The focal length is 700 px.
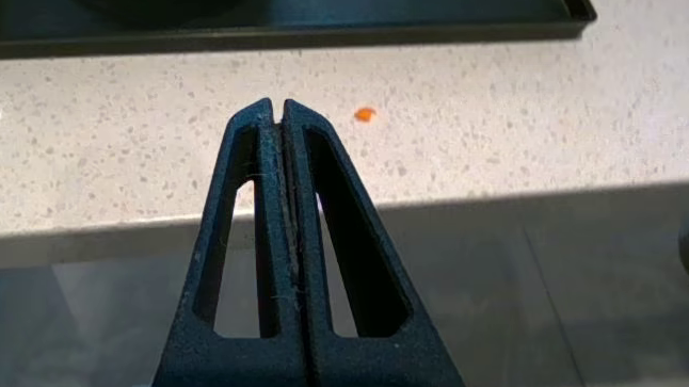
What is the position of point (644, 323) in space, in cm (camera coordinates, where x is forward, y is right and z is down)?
(126.6, 48.7, 21.4)

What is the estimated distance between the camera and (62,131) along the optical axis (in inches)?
13.55

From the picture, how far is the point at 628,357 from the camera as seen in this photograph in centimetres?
123.0

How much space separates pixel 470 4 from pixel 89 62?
22.9cm

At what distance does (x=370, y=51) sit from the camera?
409 millimetres

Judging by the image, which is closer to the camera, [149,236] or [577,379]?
[149,236]

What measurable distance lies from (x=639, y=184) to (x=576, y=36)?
0.328ft

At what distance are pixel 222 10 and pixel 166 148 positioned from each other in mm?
100

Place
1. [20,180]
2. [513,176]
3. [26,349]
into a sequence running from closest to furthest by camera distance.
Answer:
[20,180] → [513,176] → [26,349]

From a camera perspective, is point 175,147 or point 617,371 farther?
point 617,371

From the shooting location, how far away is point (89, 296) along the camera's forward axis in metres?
1.12

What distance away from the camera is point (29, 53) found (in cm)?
36.5

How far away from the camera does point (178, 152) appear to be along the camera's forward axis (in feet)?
1.15

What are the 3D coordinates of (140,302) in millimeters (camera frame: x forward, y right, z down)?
(1129, -342, 182)

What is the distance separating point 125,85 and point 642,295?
3.721 feet

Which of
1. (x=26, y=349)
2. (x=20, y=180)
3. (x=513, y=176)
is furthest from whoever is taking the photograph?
(x=26, y=349)

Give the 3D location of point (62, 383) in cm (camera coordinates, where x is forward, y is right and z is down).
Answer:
(104.4, -44.3, 30.1)

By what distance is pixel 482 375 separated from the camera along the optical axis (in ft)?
3.85

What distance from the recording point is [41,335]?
1071 millimetres

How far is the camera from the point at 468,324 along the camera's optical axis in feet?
3.98

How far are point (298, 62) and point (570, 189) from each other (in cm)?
15.9

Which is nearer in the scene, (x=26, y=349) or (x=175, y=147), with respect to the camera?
(x=175, y=147)

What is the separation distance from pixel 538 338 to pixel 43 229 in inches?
40.76
